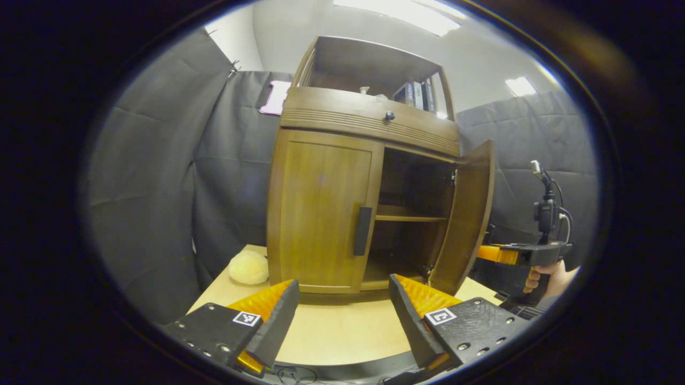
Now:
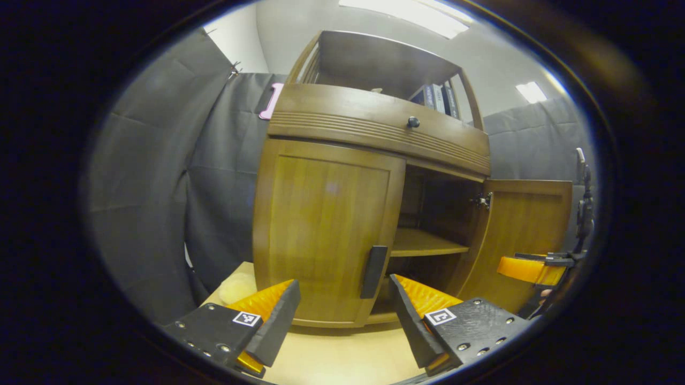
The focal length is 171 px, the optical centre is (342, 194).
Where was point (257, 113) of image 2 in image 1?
[258, 108]
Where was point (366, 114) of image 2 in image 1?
[354, 111]
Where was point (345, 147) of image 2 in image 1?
[338, 135]
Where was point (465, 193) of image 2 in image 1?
[439, 172]
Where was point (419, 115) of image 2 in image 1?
[396, 110]
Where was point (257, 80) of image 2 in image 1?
[256, 78]
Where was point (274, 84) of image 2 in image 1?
[272, 82]
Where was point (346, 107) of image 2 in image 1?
[339, 106]
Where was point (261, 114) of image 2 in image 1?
[261, 109]
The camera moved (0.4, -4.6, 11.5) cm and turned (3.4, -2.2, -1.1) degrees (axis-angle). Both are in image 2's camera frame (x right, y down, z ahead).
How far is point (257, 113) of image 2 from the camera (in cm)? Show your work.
Match in image 1: (258, 108)
Lens distortion: too large to triangulate
Depth by eye: about 81.5 cm
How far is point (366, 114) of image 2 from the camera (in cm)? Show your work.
Match in image 1: (354, 111)
Lens distortion: too large to triangulate
Depth by eye: about 32.6 cm
